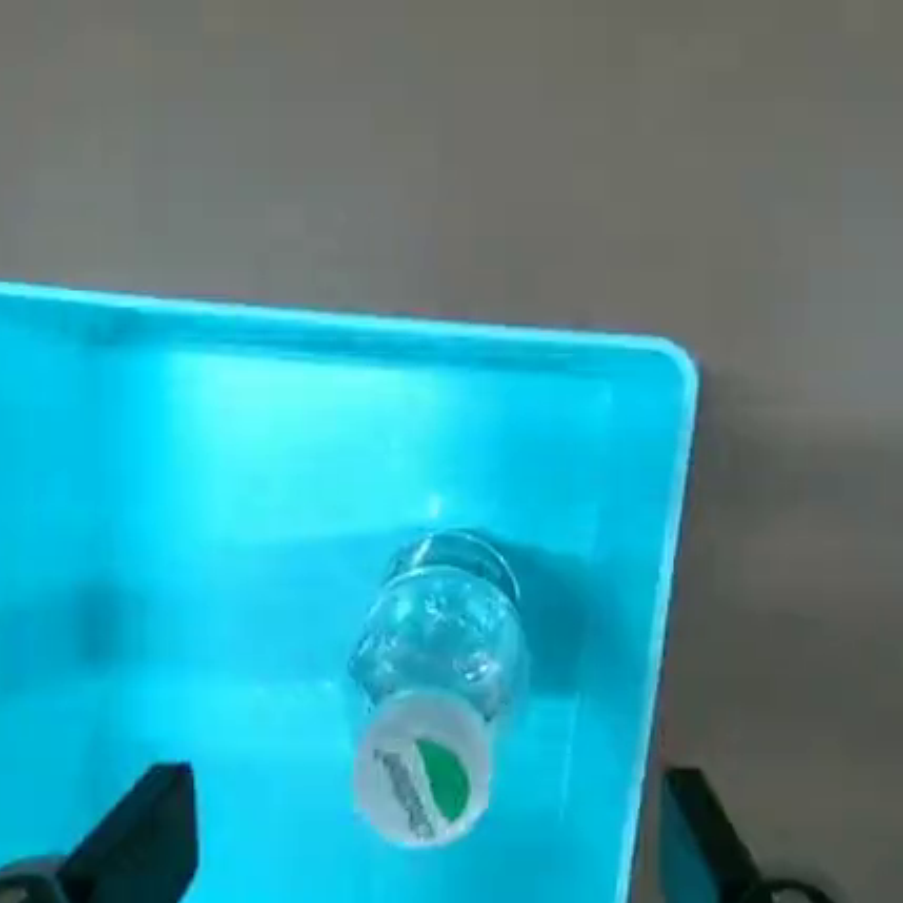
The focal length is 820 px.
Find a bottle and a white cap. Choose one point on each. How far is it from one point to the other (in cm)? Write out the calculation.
Bottle: pixel (440, 653), depth ≈ 23.1 cm
White cap: pixel (422, 758), depth ≈ 18.0 cm
Gap in the image plane ≈ 1.5 cm
Depth gap = 23.1 - 18.0 = 5.1 cm
Total distance = √(gap in the image plane² + depth gap²) = √(1.5² + 5.1²) = 5.3 cm
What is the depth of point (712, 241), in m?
0.324
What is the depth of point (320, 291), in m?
0.330
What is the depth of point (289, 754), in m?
0.366
